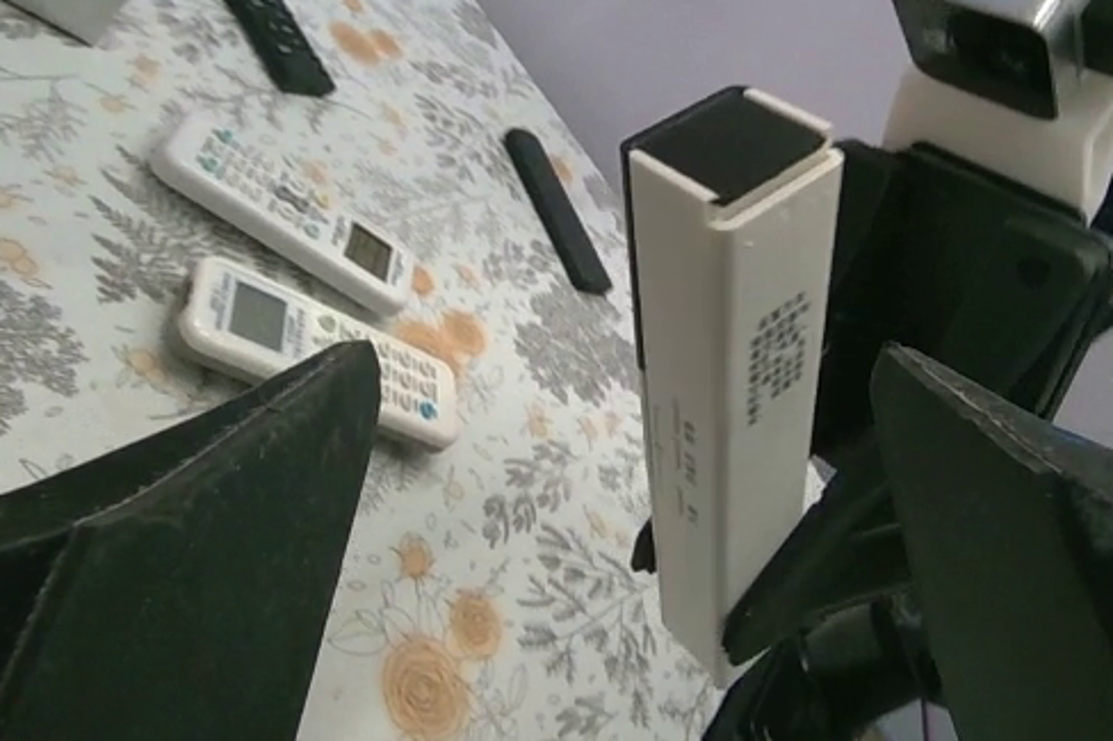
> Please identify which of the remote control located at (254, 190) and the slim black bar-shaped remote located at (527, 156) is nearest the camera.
the remote control
